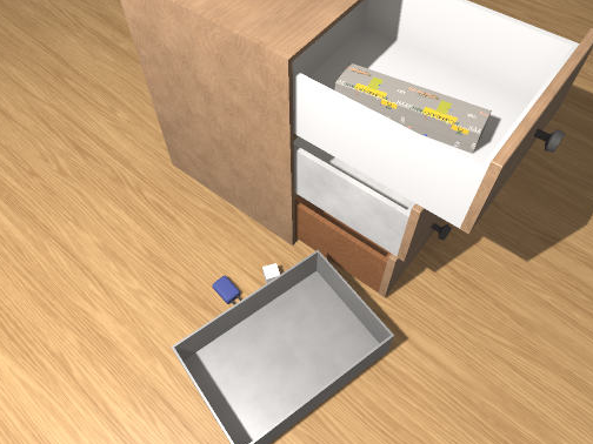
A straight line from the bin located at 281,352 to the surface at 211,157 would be 345 millimeters long.
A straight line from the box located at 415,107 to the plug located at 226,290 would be 421 millimeters long.
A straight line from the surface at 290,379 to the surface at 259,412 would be 65 millimeters long.
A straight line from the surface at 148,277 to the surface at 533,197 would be 710 millimeters long.
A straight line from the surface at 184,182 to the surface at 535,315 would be 658 millimeters long.
